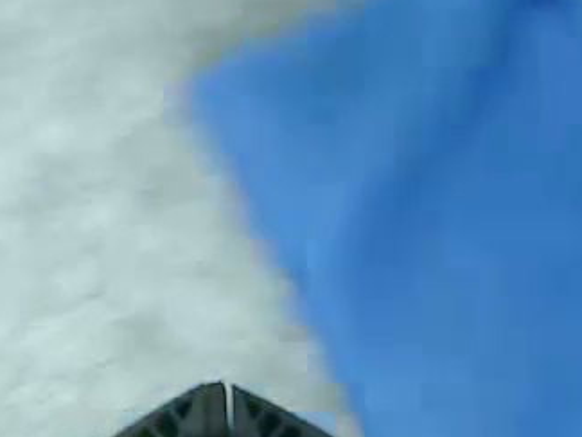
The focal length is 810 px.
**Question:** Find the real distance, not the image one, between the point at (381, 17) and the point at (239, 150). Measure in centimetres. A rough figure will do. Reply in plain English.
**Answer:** The distance separating the point at (381, 17) and the point at (239, 150) is roughly 5 centimetres.

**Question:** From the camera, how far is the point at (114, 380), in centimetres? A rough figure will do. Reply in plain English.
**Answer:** The z-distance from the camera to the point at (114, 380) is 24 centimetres.

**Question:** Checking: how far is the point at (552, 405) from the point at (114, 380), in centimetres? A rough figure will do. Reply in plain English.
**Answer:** The estimated distance from the point at (114, 380) to the point at (552, 405) is 12 centimetres.

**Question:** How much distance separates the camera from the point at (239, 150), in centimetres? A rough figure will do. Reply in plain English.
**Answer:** The camera sees the point at (239, 150) at a depth of 23 centimetres.

